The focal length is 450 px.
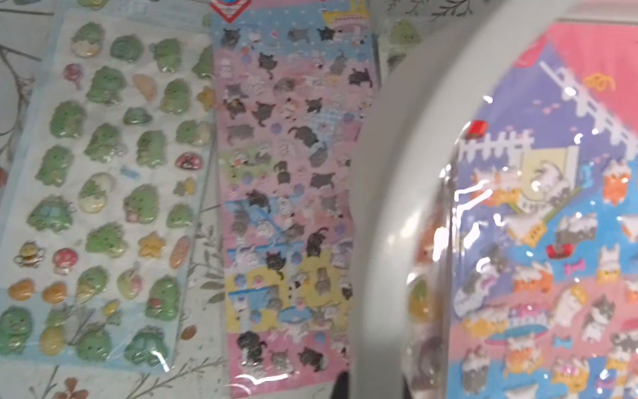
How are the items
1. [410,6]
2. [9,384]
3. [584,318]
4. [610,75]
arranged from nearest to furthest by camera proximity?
[610,75] → [584,318] → [9,384] → [410,6]

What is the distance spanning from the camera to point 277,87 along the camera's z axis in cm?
26.1

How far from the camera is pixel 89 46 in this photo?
25.3 centimetres

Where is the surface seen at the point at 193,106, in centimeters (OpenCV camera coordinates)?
(-6.9, -5.1, 25.8)

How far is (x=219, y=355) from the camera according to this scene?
9.83 inches

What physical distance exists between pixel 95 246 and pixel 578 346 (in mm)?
223

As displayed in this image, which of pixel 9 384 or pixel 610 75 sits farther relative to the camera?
pixel 9 384

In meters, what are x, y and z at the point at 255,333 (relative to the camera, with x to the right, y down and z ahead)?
(-0.031, 0.063, 0.250)

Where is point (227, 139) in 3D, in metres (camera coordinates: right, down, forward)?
(-0.049, -0.032, 0.254)

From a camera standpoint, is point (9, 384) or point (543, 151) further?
point (9, 384)

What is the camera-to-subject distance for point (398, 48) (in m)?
0.267

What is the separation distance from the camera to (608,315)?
121mm

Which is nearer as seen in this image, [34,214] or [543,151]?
[543,151]

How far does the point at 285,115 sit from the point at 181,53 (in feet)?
0.222

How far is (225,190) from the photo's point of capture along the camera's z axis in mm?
253

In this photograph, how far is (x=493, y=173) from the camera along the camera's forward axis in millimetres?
104

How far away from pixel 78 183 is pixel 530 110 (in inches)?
9.03

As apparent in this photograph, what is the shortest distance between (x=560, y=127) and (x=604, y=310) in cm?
5.2

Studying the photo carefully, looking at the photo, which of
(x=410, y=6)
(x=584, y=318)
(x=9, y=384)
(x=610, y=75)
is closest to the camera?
(x=610, y=75)

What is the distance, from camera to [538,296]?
4.56 inches

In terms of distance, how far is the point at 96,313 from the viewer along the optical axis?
0.246 m

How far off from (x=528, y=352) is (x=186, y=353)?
18.0cm

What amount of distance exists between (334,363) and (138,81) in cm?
18.0
